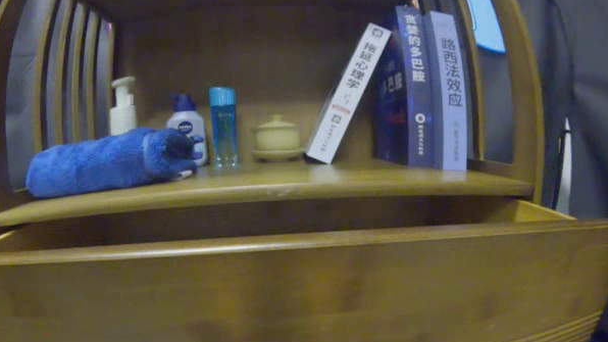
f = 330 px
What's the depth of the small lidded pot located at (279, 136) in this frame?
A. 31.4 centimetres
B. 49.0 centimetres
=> B
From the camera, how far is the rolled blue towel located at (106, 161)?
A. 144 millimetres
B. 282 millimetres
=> B
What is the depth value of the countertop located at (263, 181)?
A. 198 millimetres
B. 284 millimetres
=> B
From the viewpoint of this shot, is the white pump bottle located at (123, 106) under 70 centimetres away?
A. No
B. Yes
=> B
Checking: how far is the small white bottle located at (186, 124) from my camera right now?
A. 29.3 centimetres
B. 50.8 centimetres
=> B
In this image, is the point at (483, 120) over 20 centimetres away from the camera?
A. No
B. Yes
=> B
